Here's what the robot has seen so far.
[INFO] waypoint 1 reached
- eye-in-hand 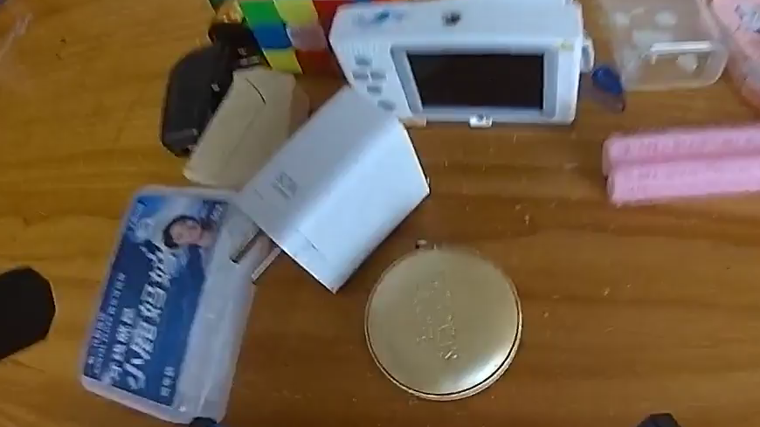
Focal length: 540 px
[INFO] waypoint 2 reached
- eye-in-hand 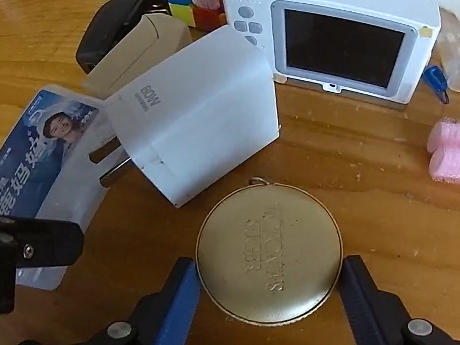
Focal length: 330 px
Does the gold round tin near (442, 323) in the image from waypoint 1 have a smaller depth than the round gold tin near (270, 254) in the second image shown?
no
